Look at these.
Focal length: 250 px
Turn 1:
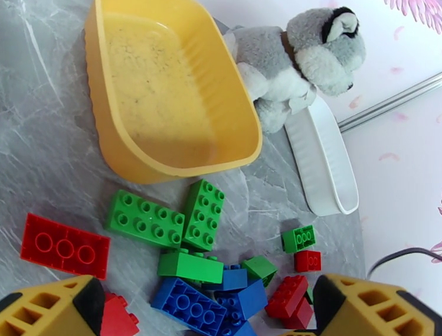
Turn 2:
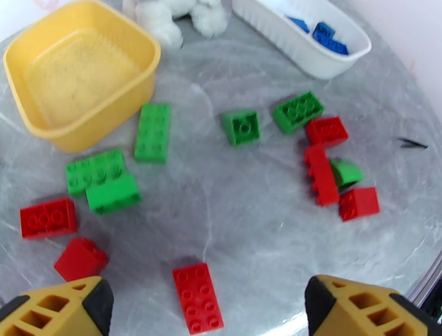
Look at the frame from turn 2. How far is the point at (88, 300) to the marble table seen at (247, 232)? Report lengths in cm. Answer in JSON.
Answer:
{"answer_cm": 18.5}
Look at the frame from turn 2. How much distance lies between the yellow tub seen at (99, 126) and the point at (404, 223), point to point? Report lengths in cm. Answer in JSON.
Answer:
{"answer_cm": 40.3}
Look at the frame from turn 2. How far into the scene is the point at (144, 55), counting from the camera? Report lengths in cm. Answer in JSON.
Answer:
{"answer_cm": 25.9}
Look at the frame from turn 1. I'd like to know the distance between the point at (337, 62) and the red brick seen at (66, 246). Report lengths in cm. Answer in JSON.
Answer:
{"answer_cm": 31.3}
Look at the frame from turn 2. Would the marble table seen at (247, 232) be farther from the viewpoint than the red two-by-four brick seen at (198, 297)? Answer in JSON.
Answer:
{"answer": true}
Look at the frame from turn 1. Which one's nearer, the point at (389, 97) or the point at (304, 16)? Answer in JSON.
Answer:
{"answer": "point at (304, 16)"}
